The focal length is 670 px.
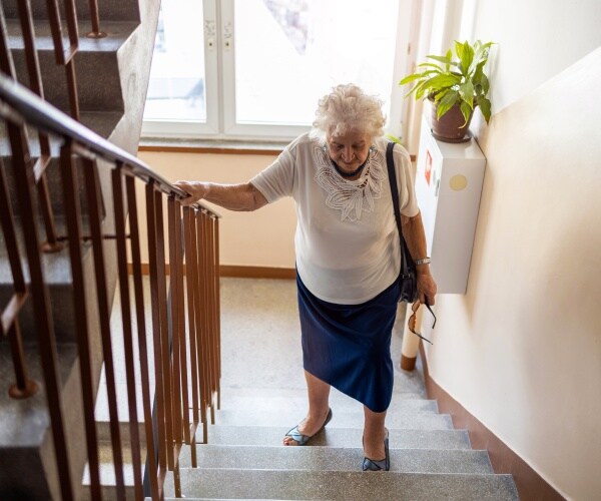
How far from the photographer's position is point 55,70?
182cm

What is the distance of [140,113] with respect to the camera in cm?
213

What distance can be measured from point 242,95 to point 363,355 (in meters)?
2.44

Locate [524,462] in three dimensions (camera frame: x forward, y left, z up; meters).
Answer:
(2.22, -0.75, -0.71)

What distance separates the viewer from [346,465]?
8.59ft

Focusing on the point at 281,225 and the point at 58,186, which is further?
the point at 281,225

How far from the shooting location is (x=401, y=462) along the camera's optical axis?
104 inches

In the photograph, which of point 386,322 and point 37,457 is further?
point 386,322

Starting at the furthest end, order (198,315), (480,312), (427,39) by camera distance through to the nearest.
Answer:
(427,39), (480,312), (198,315)

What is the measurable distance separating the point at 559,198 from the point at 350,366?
3.27 feet

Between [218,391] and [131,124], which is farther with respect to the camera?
[218,391]

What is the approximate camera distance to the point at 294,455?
8.53 ft

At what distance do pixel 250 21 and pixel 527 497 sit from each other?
3.14 meters

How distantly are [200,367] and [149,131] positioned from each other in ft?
7.98

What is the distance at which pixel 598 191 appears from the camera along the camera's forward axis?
1739 mm

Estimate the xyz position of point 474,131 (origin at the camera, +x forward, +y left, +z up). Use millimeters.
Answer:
(2912, -760, 519)

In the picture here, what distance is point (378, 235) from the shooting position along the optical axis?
2246 mm

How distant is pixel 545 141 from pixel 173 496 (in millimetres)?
1693

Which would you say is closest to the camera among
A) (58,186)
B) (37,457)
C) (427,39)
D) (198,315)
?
(37,457)

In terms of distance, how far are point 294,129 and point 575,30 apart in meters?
2.68

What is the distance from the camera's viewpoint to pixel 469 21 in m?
3.05

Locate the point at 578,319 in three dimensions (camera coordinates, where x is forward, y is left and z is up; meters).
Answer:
(1.86, -0.78, -0.19)

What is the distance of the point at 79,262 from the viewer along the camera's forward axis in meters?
1.16
